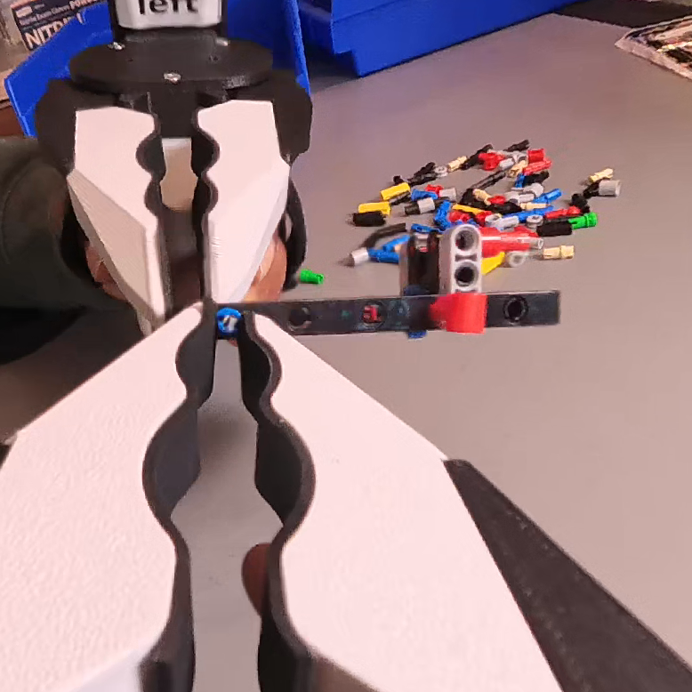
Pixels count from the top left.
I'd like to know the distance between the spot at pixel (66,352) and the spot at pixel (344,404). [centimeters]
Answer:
30.0 cm
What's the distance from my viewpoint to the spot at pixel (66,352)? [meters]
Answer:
0.365 m
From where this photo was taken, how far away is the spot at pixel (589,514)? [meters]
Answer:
0.226 m
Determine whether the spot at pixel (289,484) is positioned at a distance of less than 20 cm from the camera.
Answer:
Yes
